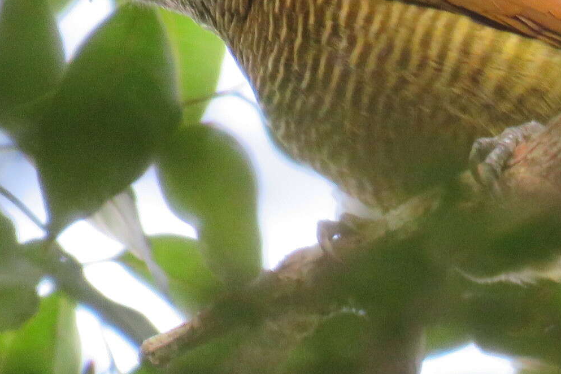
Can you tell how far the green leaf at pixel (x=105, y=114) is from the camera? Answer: 49.1 cm
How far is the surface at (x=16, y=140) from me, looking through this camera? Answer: 47.9 cm
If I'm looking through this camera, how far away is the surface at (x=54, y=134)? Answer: 48.0 cm
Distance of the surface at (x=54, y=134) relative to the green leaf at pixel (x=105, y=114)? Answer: 1.7 cm
